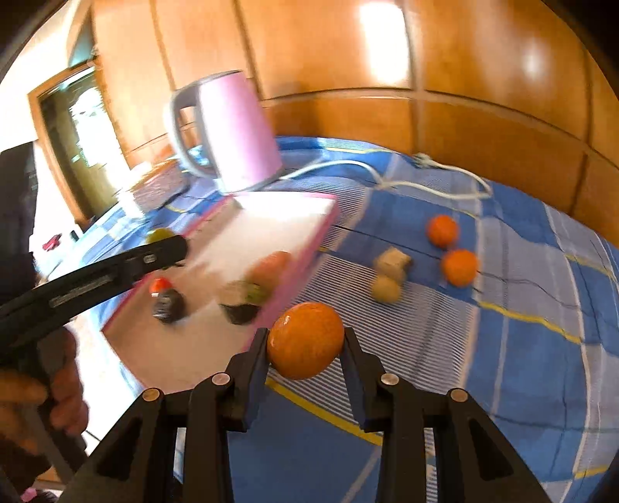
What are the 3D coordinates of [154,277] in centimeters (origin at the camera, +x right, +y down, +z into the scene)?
(-19.6, 1.0, 26.8)

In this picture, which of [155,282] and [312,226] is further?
[312,226]

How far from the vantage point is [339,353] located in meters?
0.105

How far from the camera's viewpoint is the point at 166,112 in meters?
0.277

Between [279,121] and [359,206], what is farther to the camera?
[279,121]

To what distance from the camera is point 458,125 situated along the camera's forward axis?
0.316m

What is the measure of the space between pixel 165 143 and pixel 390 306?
1085 mm

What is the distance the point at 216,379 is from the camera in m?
0.075

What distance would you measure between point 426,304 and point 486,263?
0.355 ft

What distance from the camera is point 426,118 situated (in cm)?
34.5

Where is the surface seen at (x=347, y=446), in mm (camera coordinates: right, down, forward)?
(30, 121, 129)

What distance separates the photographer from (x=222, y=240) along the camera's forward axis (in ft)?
1.065

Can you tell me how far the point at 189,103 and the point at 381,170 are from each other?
1.215 feet

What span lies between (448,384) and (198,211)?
47.4 centimetres

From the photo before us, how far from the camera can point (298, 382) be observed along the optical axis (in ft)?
0.558

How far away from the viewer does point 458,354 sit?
16.0cm

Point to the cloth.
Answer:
(522, 348)

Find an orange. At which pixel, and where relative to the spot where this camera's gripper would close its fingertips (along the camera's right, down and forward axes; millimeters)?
(306, 339), offset (0, -7, -32)

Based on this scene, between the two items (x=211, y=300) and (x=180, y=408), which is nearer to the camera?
(x=180, y=408)
